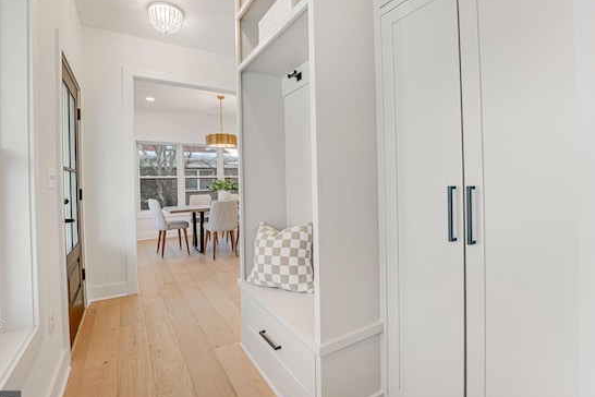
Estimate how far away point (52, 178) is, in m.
1.520
